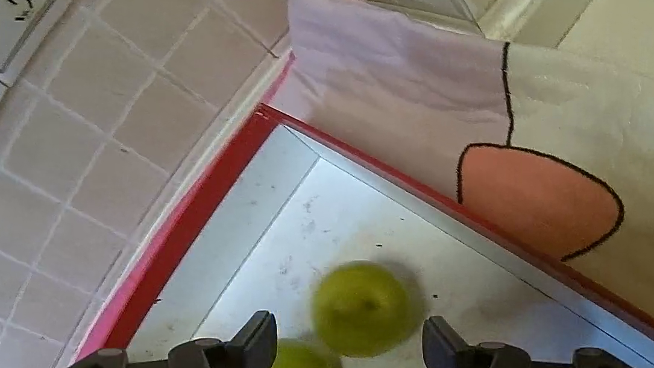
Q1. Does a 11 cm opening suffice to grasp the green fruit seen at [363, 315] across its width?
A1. yes

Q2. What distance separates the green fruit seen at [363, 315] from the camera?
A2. roughly 213 mm

